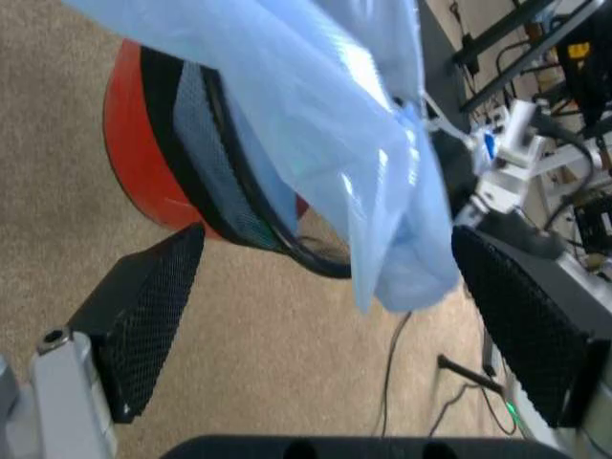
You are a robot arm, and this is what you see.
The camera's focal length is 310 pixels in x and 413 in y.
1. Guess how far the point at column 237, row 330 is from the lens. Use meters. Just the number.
0.490
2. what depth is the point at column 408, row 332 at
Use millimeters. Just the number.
822
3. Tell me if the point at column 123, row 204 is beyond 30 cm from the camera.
Yes
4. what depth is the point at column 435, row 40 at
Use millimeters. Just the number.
1260
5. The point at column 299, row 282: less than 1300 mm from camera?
Yes
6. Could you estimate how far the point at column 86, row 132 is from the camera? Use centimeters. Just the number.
41.4
